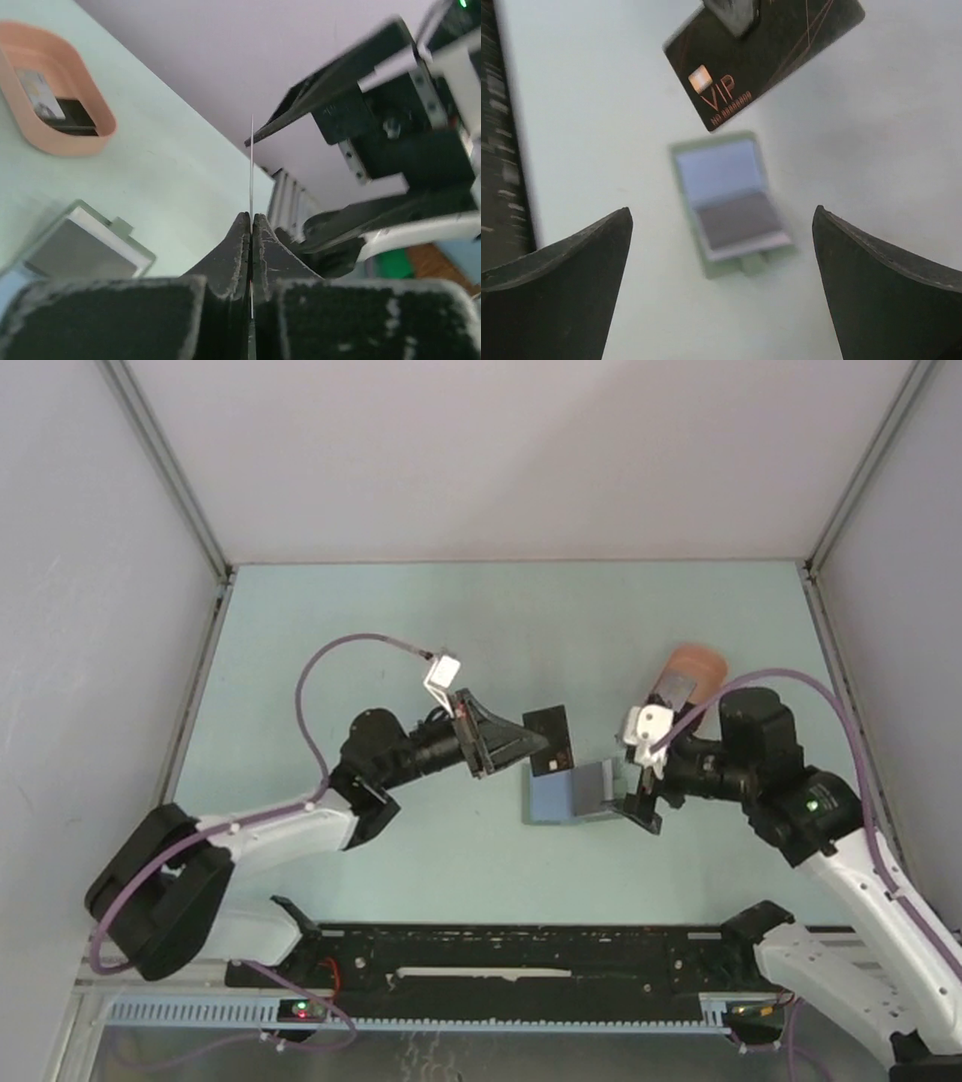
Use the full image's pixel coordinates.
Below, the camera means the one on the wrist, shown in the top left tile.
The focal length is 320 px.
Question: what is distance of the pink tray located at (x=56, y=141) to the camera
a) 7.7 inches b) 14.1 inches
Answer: b

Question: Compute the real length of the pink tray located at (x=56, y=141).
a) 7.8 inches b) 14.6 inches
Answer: a

